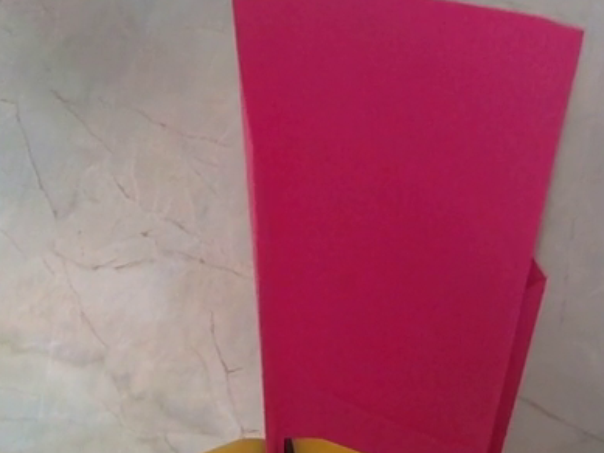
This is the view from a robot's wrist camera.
Give me the depth of the paper plane near <402, 207>. No need to be exact.
14 cm
between the spot at <536, 159> and the spot at <148, 273> which is further from camera
The spot at <148, 273>
Checking: how far is the spot at <530, 64> from my camera right now? No need to be exact.
14 cm
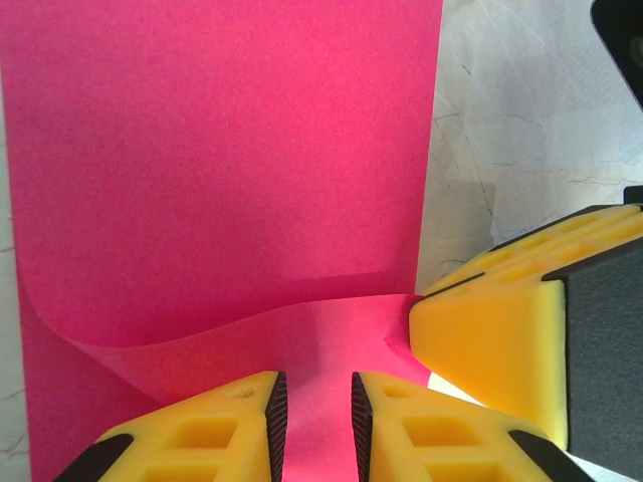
Give me the depth of the spot at <511, 377>. No need to be exact.
8 cm
between the spot at <601, 59> and the spot at <56, 409> which is further from camera
The spot at <601, 59>
Checking: how far is the table near <522, 121> from my camera right now? No need to be exact.
14 cm
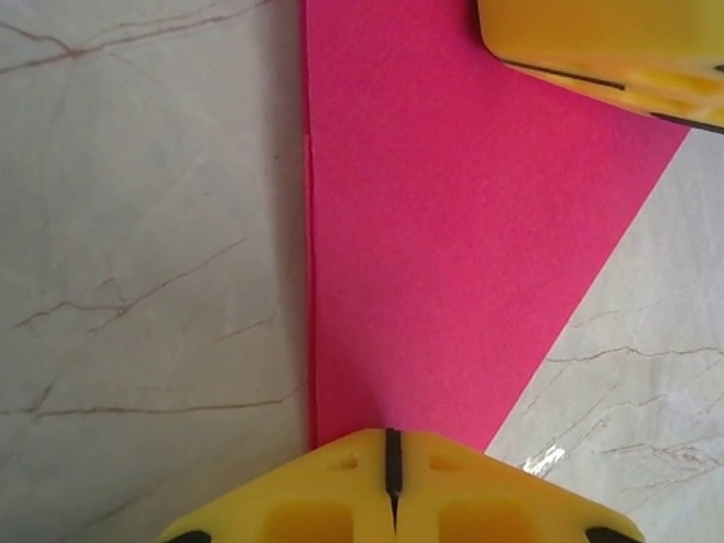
Give me the depth of the spot at <668, 14>. No need to be exact.
6 cm
between the spot at <595, 422> and the paper near <430, 208> which is further from camera
The spot at <595, 422>
Checking: how far is the spot at <500, 25> from my camera right now? No need to be exact.
8 cm
